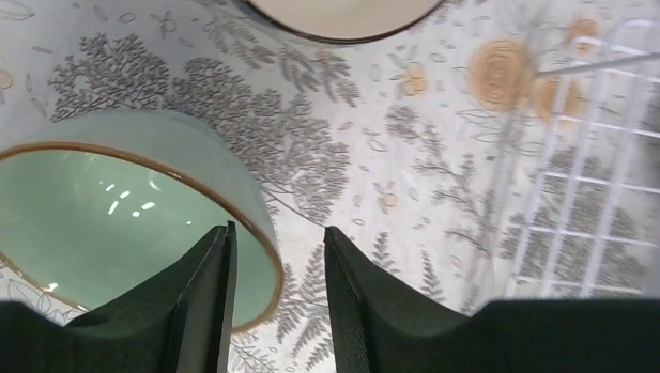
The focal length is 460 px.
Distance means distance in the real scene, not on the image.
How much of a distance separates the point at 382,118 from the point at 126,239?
14.6cm

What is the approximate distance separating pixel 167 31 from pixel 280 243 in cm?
12.3

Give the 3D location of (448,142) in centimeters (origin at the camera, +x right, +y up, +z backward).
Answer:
(6.6, 2.5, -26.5)

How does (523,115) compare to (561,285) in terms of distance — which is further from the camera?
(561,285)

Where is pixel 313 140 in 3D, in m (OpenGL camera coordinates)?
(-0.009, 0.024, -0.244)

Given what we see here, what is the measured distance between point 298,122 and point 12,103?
0.455 feet

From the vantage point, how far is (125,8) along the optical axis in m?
0.21

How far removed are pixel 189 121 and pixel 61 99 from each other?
2.41 inches

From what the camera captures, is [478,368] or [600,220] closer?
[478,368]

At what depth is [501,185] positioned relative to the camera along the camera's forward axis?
28.0cm

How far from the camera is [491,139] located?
0.893 feet

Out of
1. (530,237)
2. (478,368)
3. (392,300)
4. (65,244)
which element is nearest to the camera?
(478,368)

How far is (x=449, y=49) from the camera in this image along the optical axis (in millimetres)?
254

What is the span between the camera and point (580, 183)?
11.62 inches

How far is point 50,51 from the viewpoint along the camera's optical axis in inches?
7.89

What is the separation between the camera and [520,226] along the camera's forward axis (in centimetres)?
29.0

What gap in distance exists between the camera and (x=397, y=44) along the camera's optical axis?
0.24m
